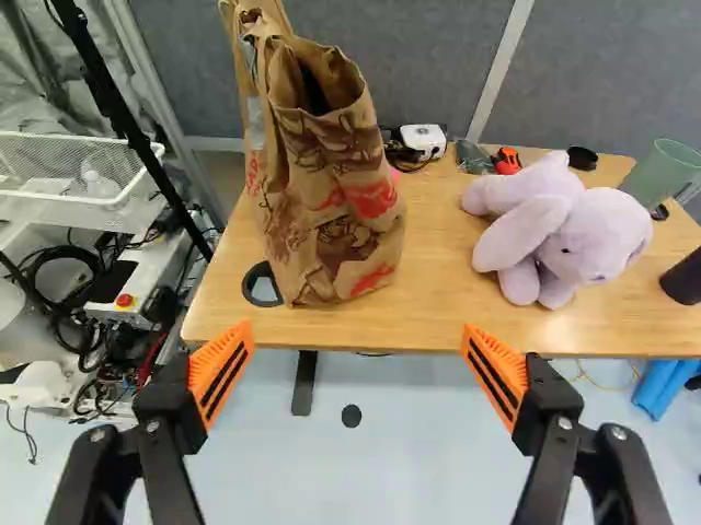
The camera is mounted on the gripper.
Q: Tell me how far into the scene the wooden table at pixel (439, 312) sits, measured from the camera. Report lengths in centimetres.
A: 41.2 centimetres or so.
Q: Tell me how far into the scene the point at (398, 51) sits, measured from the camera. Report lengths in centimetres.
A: Roughly 61.2 centimetres from the viewpoint.
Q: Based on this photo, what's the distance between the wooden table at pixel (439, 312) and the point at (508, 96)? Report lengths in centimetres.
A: Close to 65.7 centimetres.
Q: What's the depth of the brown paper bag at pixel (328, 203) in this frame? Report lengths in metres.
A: Estimated at 0.291 metres.
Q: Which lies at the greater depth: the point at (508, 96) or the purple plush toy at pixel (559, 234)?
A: Looks like the point at (508, 96).
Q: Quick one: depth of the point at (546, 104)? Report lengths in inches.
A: About 27.6 inches from the camera.
